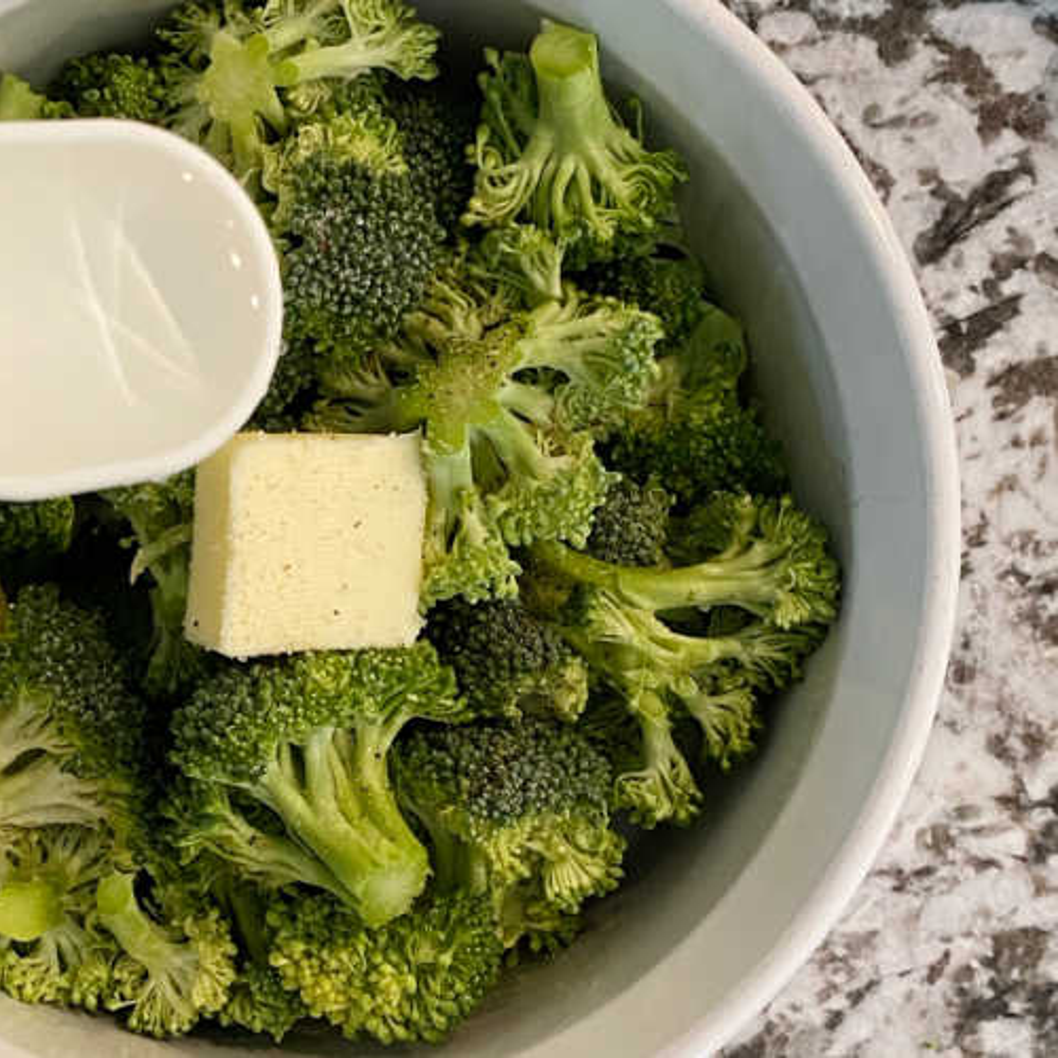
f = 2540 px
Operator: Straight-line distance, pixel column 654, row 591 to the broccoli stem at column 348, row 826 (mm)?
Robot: 58 mm
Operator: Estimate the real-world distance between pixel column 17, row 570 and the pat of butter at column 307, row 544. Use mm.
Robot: 52 mm
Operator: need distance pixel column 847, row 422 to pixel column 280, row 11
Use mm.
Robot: 103 mm
